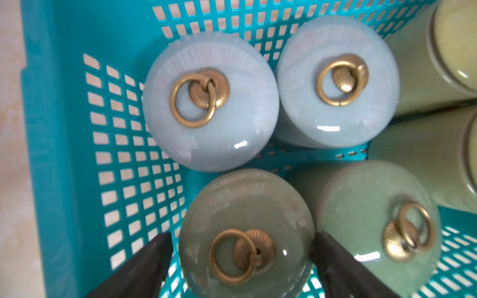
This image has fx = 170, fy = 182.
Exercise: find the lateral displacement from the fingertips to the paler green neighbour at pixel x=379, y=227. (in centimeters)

Right by 8.0 cm.

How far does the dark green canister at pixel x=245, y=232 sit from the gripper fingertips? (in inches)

0.7 in.

